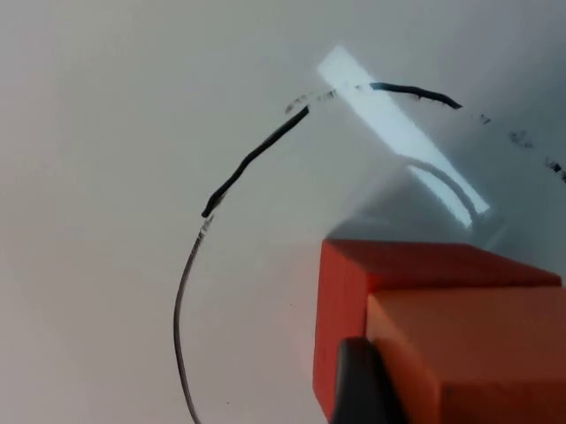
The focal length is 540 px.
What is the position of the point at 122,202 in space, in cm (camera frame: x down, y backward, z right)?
(-0.6, -16.8, -5.0)

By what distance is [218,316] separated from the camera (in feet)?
0.574

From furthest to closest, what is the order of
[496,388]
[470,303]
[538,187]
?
[538,187] → [470,303] → [496,388]

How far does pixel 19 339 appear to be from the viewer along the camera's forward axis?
0.169m

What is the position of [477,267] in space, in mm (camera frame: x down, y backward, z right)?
(11, -137, 48)

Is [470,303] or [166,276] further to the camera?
[166,276]

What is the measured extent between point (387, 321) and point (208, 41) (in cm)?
10.6

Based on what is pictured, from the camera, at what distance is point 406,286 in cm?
12.1

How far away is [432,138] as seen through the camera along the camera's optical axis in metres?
0.177

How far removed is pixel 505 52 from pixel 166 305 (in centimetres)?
13.7

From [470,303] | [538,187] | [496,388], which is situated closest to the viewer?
[496,388]

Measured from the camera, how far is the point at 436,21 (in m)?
0.174

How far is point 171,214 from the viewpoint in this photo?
0.170m

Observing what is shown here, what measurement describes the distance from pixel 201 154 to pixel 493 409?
118 mm

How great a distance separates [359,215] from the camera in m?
0.177

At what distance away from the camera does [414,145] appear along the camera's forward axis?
17.7 cm

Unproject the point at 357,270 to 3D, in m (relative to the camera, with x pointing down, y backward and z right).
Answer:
(0.012, -0.130, 0.017)

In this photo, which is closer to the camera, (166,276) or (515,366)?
(515,366)

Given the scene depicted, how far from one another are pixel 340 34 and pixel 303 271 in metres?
0.076

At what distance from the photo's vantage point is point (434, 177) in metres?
0.179

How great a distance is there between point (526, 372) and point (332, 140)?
0.108m

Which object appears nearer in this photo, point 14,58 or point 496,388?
point 496,388
